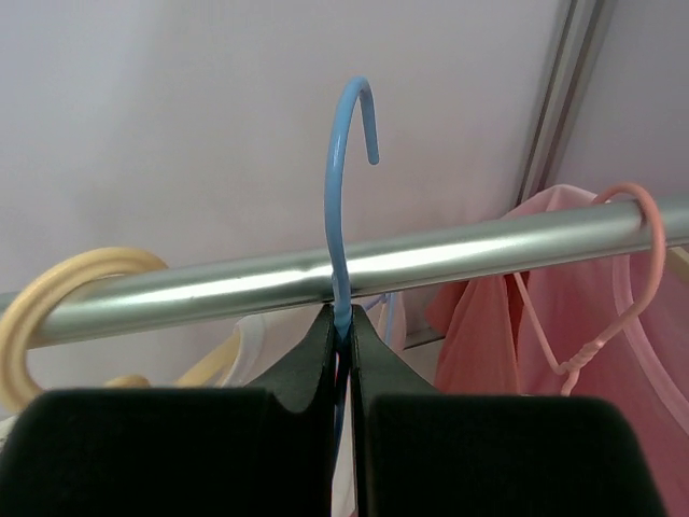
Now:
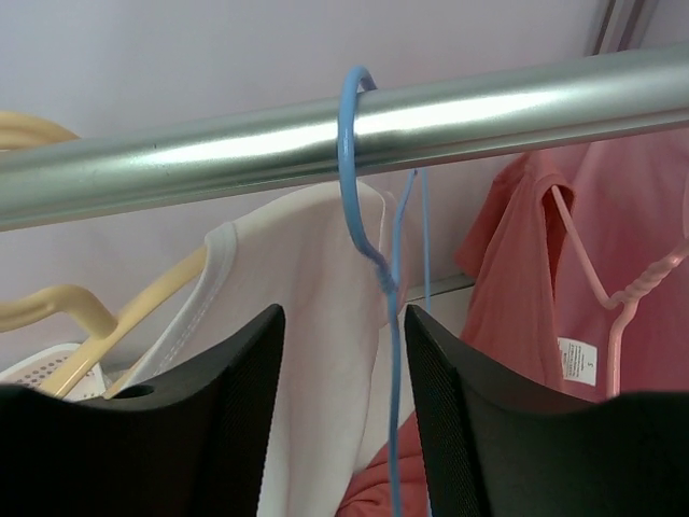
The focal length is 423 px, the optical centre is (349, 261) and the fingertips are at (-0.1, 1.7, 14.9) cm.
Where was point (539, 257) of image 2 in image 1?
[505, 324]
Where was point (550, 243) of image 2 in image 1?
[512, 311]
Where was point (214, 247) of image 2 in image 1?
[246, 333]
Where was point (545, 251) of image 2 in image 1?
[507, 317]
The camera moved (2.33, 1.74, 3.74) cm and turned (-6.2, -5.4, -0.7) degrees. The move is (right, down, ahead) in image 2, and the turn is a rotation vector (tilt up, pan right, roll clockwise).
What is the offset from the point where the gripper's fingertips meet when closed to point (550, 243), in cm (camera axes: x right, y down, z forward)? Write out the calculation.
Same point in image 1: (512, 311)
Lens distortion: small
With the camera's turn undone = (512, 311) rotated by (6.2, 5.4, 0.7) degrees = (558, 268)
Shift in y = 268 - 243 = 25 px
Pixels from centre = 268 - 261 = 7 px
Depth = (focal length * move down - pixels from centre * move ahead) / shift = (423 * 1.74 - 7 * 3.74) / 25 = (736.02 - 26.18) / 25 = 709.84 / 25 = 28.4 cm
Right of the camera = (x - centre x) * depth / focal length = (550 - 349) * 28.4 / 423 = 13.5 cm
Down from the camera = (y - centre y) * depth / focal length = (243 - 261) * 28.4 / 423 = -1.2 cm
From the fingertips = (right, down, depth) - fingertips = (13.5, -1.2, 28.4) - (-0.1, 1.7, 14.9) = (13.6, -2.9, 13.5) cm
Would closing now pinch that exact spot? no
